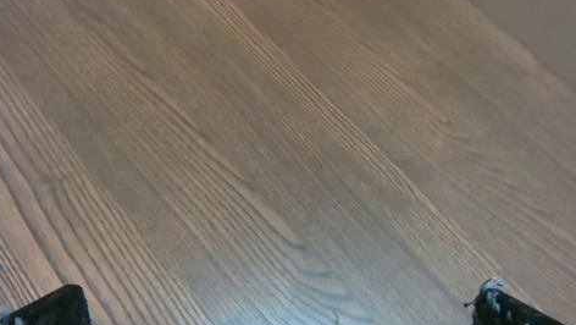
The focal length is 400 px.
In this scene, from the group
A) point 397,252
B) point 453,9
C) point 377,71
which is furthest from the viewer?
point 453,9

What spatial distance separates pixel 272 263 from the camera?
1.319ft

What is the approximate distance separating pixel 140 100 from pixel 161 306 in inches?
8.92

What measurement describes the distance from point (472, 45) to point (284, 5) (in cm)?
30.8

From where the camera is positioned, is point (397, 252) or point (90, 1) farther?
point (90, 1)

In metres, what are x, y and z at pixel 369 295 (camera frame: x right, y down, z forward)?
(0.084, 0.137, 0.410)

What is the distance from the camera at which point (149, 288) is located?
36.4cm

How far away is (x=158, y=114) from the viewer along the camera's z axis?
1.469ft

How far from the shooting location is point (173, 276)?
374 millimetres

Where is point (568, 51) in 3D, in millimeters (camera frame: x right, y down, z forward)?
(445, -176, 630)

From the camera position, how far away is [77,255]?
361mm

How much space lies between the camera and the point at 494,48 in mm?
647

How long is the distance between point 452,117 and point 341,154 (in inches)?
7.34

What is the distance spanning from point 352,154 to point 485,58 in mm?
317

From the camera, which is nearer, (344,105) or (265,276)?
(265,276)

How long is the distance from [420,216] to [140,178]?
0.317m

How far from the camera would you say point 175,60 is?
1.599 feet

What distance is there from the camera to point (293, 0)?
585 mm

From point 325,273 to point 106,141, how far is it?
26.9cm

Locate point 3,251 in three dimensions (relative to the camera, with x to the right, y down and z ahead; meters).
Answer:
(-0.255, 0.079, 0.348)

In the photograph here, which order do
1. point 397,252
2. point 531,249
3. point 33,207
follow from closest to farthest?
point 33,207 → point 397,252 → point 531,249

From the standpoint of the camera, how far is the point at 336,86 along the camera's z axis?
1.734 ft

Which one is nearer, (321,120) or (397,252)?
(397,252)
